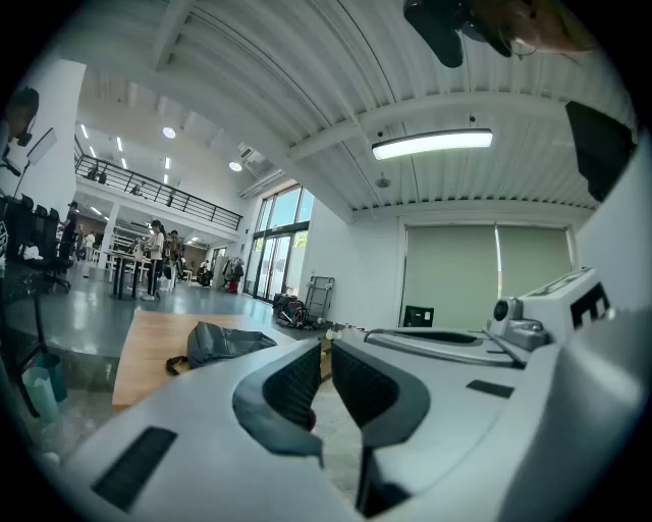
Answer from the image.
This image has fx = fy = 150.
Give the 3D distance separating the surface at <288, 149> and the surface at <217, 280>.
633 centimetres
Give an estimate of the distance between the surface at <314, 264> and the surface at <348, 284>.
106 centimetres
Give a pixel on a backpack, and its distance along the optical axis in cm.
<225, 343>, 65 centimetres
